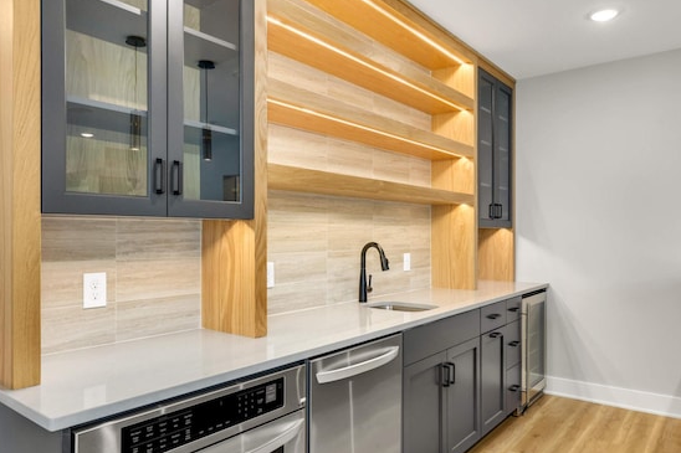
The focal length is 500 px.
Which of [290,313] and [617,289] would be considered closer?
[290,313]

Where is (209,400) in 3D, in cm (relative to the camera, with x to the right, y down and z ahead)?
(-37, 49, 141)

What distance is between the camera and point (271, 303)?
2.45m

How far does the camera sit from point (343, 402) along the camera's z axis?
1.89 metres

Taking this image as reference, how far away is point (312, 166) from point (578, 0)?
5.68 feet

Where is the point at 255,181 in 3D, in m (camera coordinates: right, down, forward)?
(-0.32, -0.17, 1.92)

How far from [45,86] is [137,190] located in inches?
14.5

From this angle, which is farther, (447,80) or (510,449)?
(447,80)

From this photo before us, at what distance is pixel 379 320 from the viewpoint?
2295 millimetres

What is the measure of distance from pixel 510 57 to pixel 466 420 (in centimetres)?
254

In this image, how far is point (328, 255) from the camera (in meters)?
2.77

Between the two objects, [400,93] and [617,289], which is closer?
[400,93]

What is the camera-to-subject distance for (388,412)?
2102 mm

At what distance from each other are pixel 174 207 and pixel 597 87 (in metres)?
3.44

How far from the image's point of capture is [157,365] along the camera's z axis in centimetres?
153

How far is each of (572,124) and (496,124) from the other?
61cm

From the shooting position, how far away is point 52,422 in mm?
1113

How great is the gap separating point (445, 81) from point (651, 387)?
2672mm

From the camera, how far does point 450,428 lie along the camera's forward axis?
2550 mm

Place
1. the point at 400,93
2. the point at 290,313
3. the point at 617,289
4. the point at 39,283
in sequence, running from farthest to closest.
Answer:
the point at 617,289, the point at 400,93, the point at 290,313, the point at 39,283

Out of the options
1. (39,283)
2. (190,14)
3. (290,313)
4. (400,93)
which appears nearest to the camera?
(39,283)

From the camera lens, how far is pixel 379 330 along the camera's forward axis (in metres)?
2.07

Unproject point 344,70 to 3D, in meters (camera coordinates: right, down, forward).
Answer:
(0.02, -0.84, 2.69)
